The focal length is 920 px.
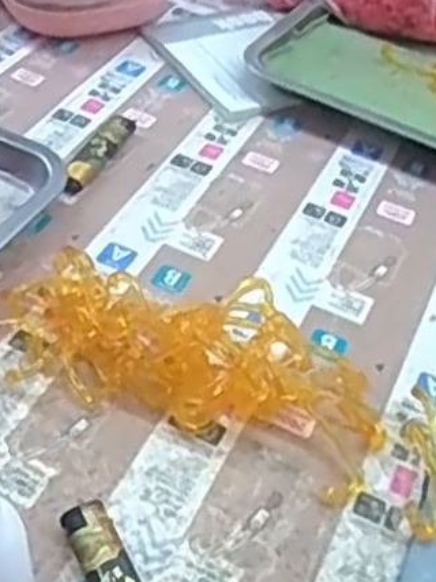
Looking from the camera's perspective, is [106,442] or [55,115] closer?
[106,442]

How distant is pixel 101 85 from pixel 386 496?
14.18 inches

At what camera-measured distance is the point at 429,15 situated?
2.361 feet

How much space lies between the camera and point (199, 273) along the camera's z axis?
1.768 feet

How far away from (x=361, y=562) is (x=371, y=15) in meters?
0.466

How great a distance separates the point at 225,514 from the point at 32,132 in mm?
301

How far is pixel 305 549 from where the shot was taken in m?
0.423

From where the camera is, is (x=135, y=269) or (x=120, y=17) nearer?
(x=135, y=269)

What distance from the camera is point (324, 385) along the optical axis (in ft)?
1.572

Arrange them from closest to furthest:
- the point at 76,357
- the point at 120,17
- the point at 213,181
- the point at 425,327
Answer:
the point at 76,357
the point at 425,327
the point at 213,181
the point at 120,17

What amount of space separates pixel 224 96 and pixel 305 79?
0.064 meters

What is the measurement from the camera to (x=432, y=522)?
1.421 feet

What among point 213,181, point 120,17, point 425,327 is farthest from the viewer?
point 120,17

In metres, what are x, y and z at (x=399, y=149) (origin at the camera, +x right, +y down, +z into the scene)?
(0.126, -0.099, 0.643)

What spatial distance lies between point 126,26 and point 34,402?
371mm

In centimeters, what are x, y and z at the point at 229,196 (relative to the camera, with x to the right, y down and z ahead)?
(0.7, -6.0, 58.5)

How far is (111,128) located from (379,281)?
0.204 m

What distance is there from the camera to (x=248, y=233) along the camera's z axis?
564 mm

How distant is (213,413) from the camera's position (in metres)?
0.456

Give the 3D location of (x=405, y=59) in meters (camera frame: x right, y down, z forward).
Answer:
(0.147, -0.182, 0.716)

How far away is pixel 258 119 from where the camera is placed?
0.651 m

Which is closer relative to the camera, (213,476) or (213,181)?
(213,476)

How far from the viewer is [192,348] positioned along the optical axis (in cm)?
45.9
